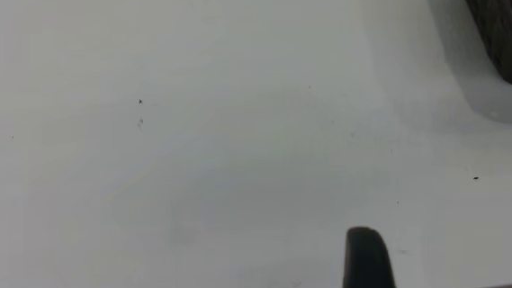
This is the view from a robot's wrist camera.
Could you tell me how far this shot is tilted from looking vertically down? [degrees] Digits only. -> 26
